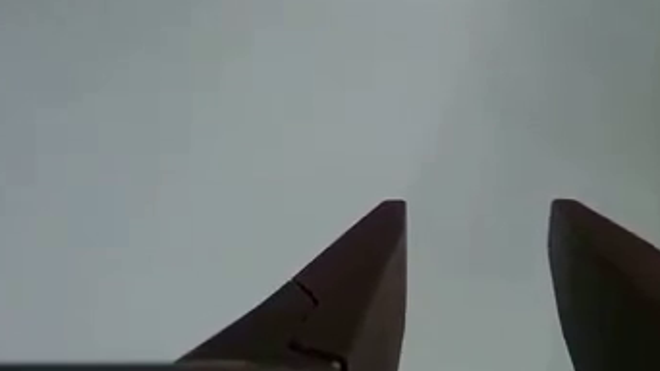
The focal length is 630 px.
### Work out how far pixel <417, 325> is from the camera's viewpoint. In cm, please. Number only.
29.9

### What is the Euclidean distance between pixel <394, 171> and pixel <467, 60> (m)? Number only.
0.103

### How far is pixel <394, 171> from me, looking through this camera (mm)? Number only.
342

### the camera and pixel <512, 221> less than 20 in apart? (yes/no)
Yes.

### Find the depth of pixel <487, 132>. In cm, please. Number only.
36.4

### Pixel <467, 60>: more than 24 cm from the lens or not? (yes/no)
Yes.

